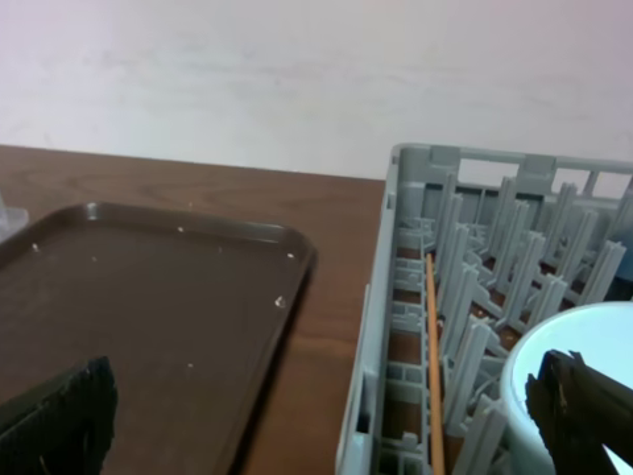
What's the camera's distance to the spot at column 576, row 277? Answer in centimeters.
Close to 38.7 centimetres.
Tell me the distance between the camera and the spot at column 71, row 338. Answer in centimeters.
The depth is 33.4 centimetres.
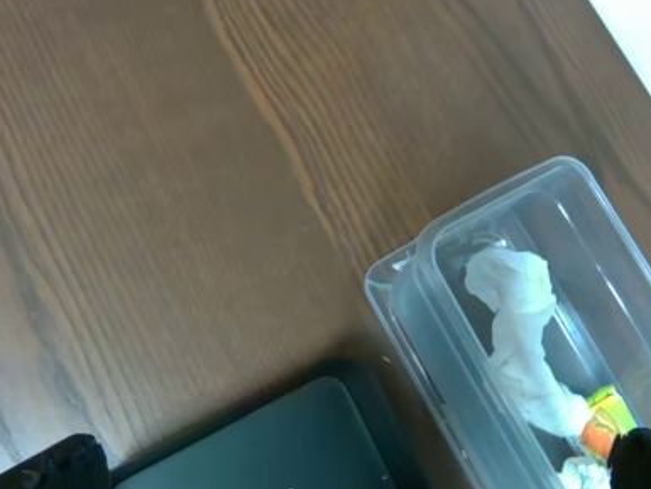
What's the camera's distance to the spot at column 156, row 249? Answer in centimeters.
Close to 37.4 centimetres.
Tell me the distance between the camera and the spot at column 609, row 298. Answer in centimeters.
The depth is 41.6 centimetres.
